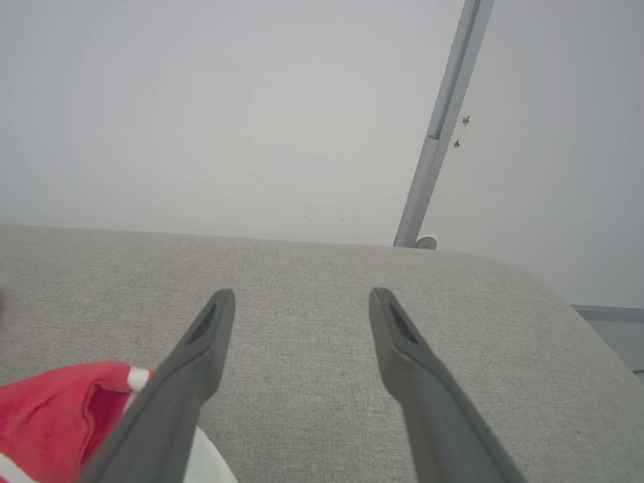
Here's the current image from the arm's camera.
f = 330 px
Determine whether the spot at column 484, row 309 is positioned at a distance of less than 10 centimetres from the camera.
No
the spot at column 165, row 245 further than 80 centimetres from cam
No
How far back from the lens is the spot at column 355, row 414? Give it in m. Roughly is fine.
0.22 metres
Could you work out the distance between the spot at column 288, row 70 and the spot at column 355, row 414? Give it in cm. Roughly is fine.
41 centimetres
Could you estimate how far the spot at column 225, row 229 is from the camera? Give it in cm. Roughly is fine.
56 centimetres
